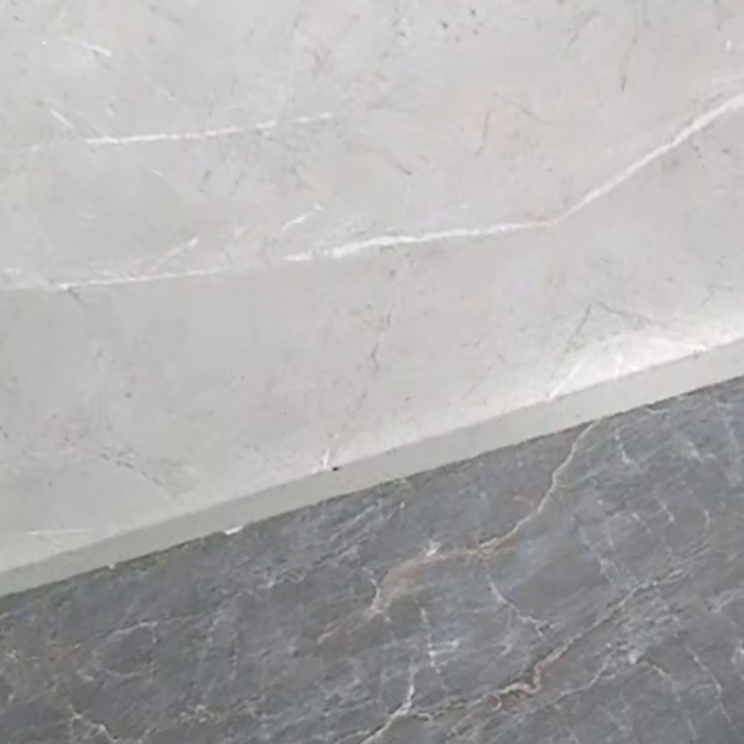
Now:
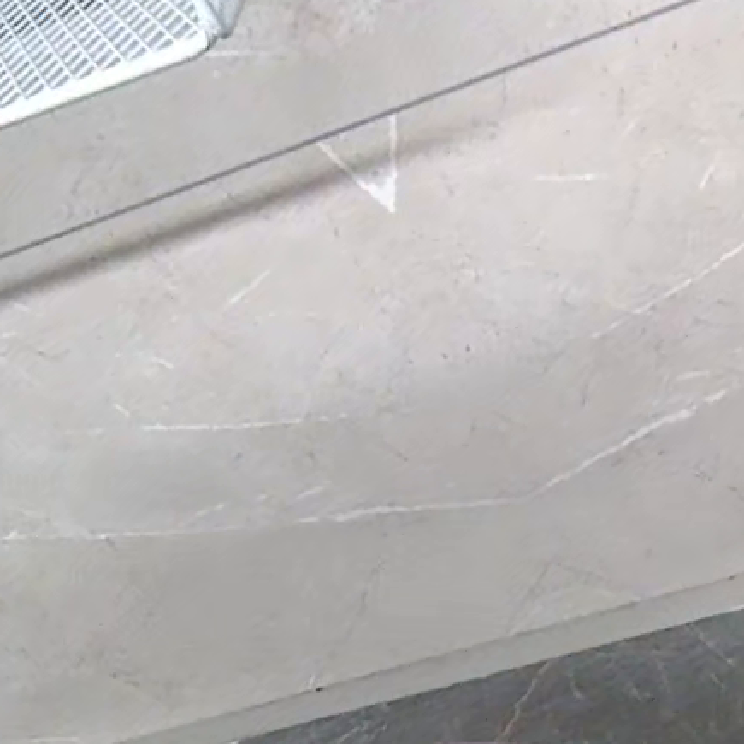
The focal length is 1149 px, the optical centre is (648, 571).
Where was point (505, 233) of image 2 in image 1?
out of view
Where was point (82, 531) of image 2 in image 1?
[41, 278]
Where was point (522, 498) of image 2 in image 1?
[555, 220]
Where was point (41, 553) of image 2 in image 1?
out of view
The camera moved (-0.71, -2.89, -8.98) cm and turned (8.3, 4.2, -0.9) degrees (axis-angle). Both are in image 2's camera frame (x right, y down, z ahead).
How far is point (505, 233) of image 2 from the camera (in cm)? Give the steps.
Same point in image 1: out of view, so can't triangulate
Depth by eye ≈ 44.3 cm
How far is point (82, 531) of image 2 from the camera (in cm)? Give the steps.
Same point in image 1: (41, 278)
Lens distortion: small, but non-square pixels can throw off triangulation
Depth by eye ≈ 52.6 cm
